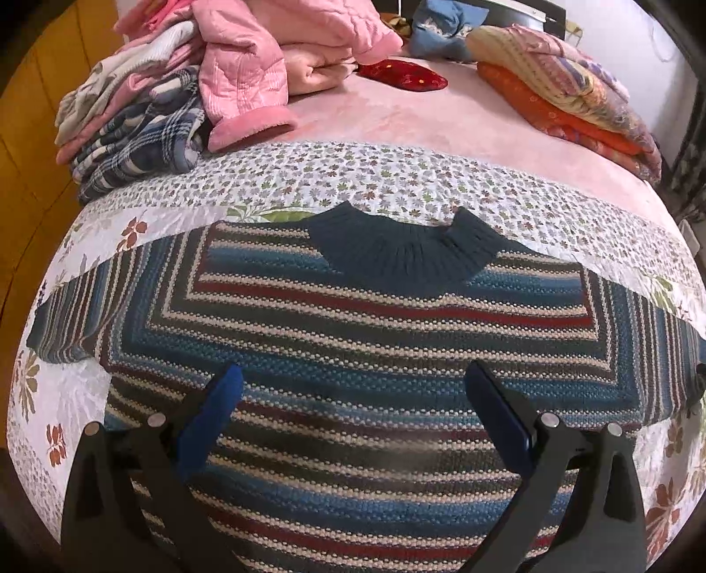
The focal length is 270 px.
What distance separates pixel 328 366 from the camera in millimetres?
194

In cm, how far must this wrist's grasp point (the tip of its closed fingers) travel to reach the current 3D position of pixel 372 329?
8.1

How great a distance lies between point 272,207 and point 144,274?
0.578 ft

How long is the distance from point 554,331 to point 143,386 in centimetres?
37.7

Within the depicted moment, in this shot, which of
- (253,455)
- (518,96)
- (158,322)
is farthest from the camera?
(518,96)

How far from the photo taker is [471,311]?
211 mm

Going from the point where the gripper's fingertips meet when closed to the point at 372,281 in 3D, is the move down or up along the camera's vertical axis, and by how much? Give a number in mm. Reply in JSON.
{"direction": "up", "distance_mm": 41}

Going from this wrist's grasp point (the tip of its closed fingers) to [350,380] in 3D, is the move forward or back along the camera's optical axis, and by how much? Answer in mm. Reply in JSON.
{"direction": "forward", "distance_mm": 57}

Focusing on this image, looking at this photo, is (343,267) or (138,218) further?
(138,218)

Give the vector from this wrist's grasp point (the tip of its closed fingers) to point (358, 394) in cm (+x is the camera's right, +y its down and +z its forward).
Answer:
(0.3, 4.0, 5.2)

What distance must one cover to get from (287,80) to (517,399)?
1.951 ft

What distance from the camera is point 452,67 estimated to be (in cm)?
71.4

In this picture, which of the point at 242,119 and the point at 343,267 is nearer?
the point at 343,267

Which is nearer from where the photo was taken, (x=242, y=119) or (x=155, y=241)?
(x=155, y=241)

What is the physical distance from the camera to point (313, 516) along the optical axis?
0.14 meters

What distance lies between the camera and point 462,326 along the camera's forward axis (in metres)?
0.20

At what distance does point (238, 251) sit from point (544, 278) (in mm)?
307

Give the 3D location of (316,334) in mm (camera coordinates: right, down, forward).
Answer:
(-30, 35, 208)

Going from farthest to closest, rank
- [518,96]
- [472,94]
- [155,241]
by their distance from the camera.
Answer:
1. [472,94]
2. [518,96]
3. [155,241]

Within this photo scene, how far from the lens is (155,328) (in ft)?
0.68

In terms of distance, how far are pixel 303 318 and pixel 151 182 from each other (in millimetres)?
409

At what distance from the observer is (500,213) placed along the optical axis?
0.29 meters

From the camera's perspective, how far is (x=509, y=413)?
0.243 feet

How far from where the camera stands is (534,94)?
0.42m

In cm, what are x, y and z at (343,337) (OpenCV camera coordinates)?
(-0.9, 3.7, 20.7)

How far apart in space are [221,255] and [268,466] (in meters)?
0.20

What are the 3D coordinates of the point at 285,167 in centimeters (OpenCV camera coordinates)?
(-9.4, -16.5, 33.4)
